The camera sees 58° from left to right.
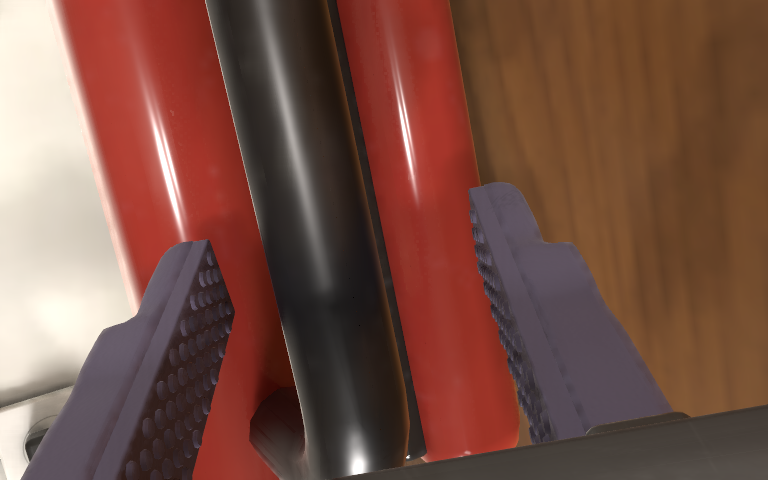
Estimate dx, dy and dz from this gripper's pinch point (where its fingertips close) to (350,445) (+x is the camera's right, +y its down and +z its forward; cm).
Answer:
(0.2, 3.7, -1.9)

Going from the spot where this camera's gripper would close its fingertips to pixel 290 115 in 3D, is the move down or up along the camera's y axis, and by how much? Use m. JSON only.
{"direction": "up", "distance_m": 0.024}

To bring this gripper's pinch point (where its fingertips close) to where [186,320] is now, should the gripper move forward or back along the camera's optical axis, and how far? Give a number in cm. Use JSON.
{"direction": "back", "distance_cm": 2.6}

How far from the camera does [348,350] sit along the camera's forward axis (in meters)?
0.130

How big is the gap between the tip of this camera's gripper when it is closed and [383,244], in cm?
6.0

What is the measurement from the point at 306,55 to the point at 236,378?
99 mm

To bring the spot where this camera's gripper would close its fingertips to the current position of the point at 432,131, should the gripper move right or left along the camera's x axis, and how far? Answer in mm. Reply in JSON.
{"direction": "right", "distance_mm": 22}

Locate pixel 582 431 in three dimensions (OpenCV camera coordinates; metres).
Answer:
(0.023, 0.023, 0.082)

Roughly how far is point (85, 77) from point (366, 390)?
0.107 m

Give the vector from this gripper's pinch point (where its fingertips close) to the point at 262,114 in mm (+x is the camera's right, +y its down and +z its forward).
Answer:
(-13, -25, -31)

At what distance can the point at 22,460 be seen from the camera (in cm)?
55.7

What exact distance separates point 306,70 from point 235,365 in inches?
3.70

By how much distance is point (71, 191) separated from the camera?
1.844 ft

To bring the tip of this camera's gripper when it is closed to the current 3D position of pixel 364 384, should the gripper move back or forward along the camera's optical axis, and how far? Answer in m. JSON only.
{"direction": "back", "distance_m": 0.021}

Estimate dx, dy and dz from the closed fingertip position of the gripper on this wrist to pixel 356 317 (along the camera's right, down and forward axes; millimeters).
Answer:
(3, 12, -23)

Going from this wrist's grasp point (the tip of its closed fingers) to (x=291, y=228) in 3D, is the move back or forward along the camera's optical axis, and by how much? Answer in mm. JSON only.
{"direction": "back", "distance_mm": 27}

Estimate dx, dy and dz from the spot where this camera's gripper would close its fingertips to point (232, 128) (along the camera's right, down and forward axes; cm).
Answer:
(-3.2, -3.2, 2.9)

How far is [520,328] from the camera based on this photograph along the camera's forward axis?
101 mm

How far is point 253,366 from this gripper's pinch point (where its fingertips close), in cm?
5.4

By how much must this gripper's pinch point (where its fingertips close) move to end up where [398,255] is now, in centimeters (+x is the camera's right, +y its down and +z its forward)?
(1.2, 0.2, 5.7)
